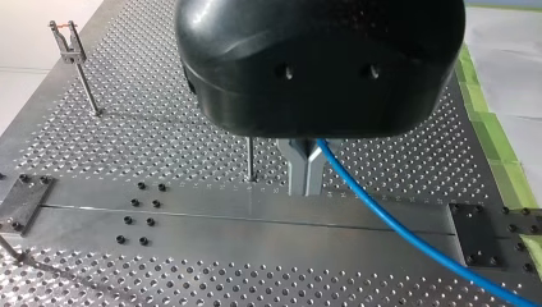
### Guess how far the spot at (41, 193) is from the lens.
~0.554 m

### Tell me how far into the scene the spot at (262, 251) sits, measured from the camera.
~0.507 m

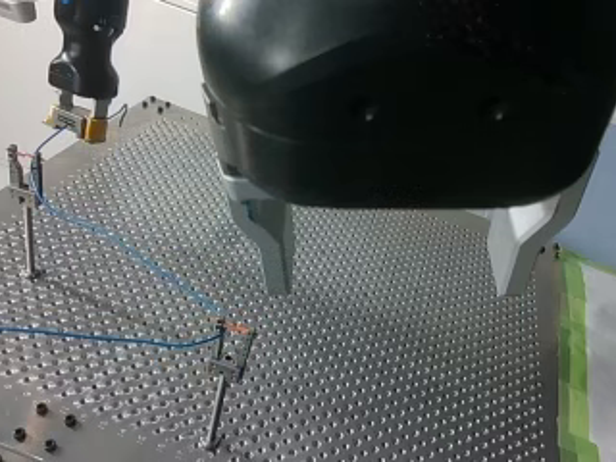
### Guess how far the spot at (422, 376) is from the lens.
~0.718 m

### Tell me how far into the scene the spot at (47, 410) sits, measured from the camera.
~0.574 m

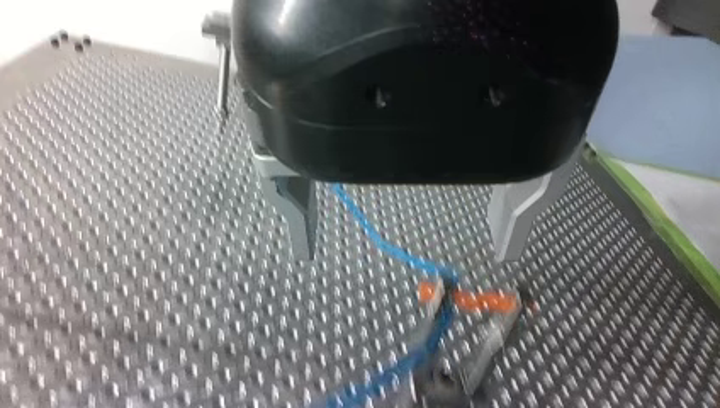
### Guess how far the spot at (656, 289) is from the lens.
~0.530 m

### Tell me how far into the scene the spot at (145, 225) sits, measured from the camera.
~0.427 m

